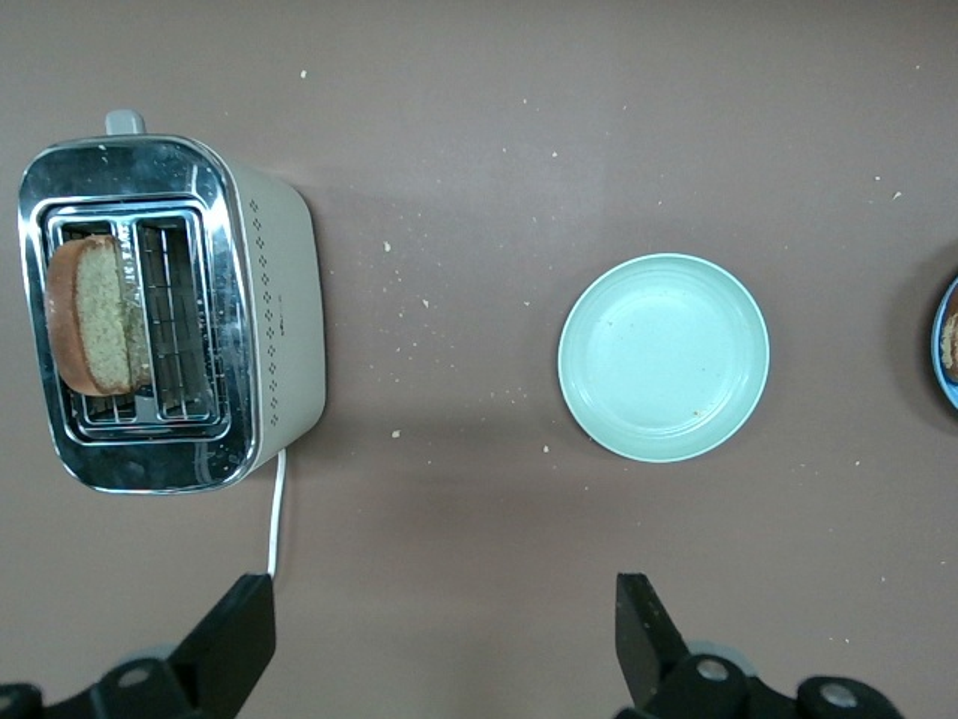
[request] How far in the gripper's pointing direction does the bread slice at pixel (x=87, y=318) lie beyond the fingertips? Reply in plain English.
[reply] I'd say 19.8 cm.
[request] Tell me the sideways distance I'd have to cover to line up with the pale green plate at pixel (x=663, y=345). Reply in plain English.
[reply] I'd say 18.4 cm to the right.
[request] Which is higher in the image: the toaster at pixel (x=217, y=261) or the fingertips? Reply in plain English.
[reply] In the image, the toaster at pixel (x=217, y=261) appears higher than the fingertips.
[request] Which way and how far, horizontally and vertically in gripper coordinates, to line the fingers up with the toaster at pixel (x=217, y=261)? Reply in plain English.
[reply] The sideways and vertical offset from the gripper's axis to the toaster at pixel (x=217, y=261) is 16.8 cm to the left and 11.2 cm up.
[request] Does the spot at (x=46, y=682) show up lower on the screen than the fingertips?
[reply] Yes.
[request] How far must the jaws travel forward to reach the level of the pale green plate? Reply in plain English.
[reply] Approx. 40.2 cm.
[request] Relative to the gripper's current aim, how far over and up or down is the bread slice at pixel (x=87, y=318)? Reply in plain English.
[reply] I'd say 23.5 cm to the left and 7.4 cm up.
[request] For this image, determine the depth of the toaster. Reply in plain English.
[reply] Looks like 38.6 cm.
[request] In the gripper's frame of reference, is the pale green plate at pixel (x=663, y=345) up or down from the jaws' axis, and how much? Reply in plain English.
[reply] In the end effector's frame, the vertical correction needed to align with the pale green plate at pixel (x=663, y=345) is 4.7 cm up.
